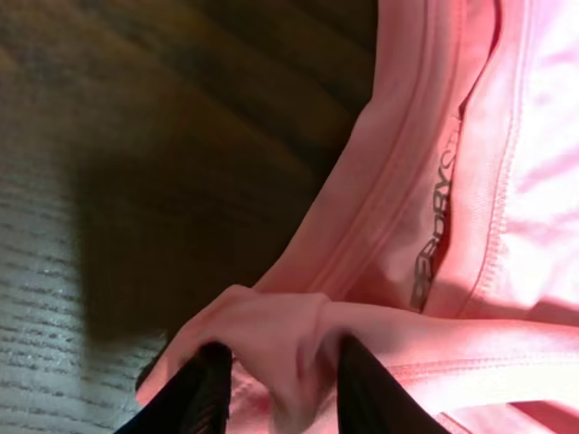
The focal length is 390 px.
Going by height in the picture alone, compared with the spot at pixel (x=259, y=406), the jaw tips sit higher.
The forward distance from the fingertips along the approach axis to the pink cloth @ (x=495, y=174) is 1.5 inches.
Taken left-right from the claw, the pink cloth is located 2.5 inches right.
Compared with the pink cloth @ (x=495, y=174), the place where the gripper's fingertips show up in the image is lower.
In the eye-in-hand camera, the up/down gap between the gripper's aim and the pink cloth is 1.3 inches up.
